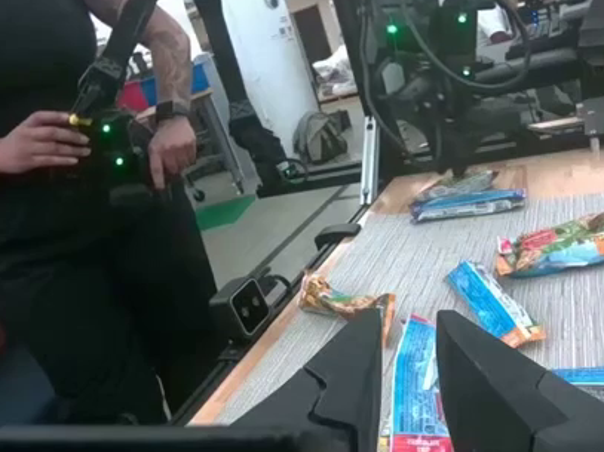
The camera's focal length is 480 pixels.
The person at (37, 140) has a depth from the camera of 26.2 in.
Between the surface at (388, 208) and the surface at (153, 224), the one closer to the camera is the surface at (388, 208).
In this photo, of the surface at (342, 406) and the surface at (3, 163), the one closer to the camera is the surface at (342, 406).
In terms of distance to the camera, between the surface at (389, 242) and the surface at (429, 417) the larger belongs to the surface at (389, 242).
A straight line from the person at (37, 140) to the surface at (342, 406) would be 27.7 in long.
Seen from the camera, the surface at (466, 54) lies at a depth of 21.9 in.
